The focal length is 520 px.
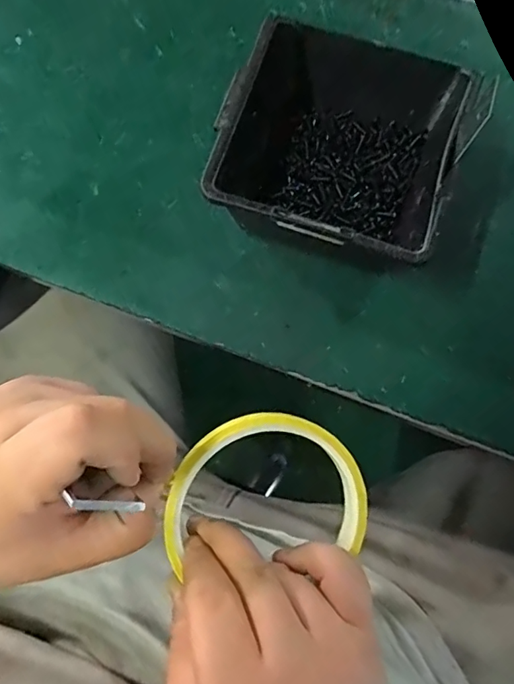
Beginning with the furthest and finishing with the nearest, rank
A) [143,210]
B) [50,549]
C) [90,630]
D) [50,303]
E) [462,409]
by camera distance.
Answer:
[50,303] → [143,210] → [462,409] → [90,630] → [50,549]

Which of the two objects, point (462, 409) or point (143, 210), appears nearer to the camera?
point (462, 409)

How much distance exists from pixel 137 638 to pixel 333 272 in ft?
0.733

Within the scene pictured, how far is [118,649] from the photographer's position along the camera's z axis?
254mm

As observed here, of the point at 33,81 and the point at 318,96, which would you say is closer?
the point at 318,96

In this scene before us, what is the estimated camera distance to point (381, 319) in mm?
302

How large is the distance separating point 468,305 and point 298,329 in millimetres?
101

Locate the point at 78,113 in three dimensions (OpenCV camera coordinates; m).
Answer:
(-0.118, -0.151, 0.339)

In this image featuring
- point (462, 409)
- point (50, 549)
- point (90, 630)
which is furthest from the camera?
point (462, 409)

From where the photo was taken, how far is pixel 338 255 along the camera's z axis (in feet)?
1.009

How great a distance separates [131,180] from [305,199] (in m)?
0.111

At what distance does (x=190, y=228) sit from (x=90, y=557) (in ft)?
0.629

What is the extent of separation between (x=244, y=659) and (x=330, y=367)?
15.7 centimetres

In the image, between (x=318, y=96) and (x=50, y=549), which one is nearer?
(x=50, y=549)

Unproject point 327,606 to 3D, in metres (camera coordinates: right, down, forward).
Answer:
(0.029, 0.110, 0.214)

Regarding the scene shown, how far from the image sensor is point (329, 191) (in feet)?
1.011

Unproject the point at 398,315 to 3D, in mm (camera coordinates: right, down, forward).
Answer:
(83, -16, 303)

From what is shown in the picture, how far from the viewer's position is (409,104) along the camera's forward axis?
30.8 centimetres

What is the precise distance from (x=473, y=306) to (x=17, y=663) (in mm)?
294

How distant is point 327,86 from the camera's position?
1.012 feet

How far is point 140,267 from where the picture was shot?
1.023 ft

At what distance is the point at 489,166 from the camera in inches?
12.63

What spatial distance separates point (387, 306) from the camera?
0.304m
